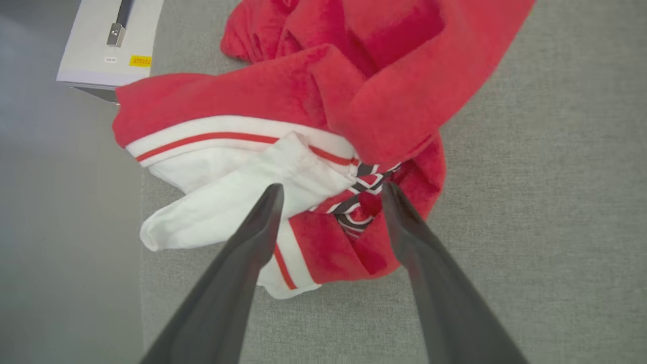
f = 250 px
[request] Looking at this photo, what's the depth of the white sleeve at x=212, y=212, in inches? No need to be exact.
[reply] The depth is 5 in.
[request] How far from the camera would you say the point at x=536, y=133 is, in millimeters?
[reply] About 149 mm from the camera.
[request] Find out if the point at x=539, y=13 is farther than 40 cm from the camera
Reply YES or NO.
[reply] NO.
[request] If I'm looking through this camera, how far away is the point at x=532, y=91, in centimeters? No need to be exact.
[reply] Somewhere near 15 cm.
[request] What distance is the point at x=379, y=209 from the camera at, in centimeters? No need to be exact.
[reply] 13 cm, roughly.
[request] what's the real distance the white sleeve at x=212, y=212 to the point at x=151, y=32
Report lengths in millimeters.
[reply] Around 492 mm, point to point.
